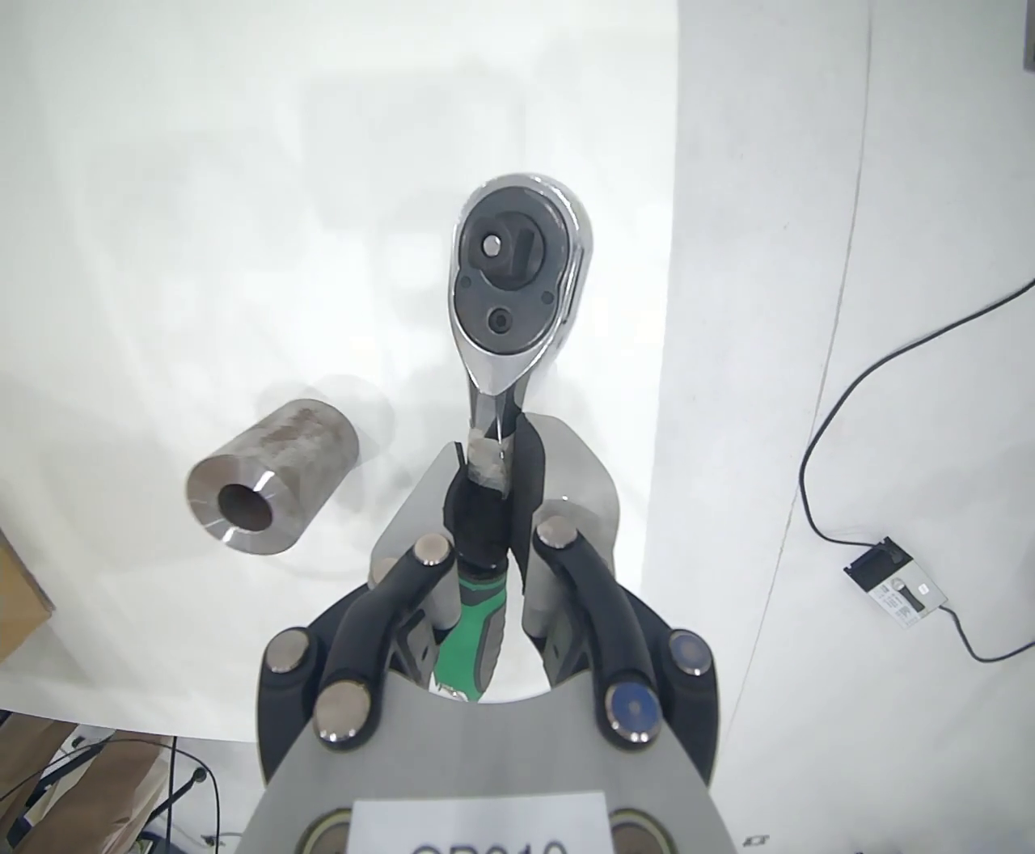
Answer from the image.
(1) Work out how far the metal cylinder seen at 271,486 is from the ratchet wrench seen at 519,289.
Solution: 91 millimetres
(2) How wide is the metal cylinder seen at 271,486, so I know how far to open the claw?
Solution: 36 millimetres
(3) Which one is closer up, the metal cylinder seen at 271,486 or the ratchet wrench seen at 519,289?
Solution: the ratchet wrench
